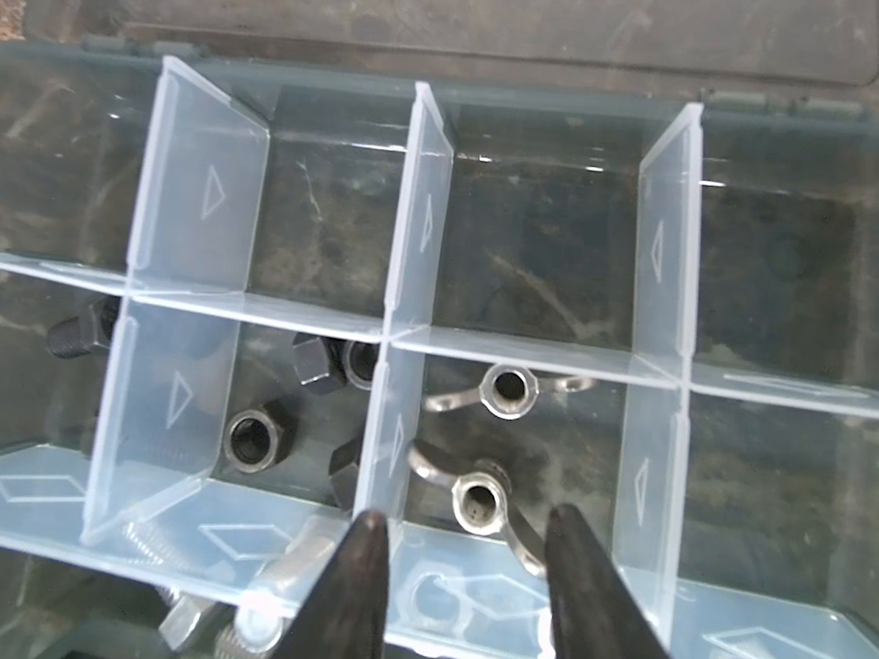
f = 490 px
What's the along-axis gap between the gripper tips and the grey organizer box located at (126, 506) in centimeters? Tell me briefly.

Approximately 3.2 cm.

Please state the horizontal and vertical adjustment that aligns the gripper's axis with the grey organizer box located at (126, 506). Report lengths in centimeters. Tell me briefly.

Go 9.5 cm to the left and 3.2 cm down.

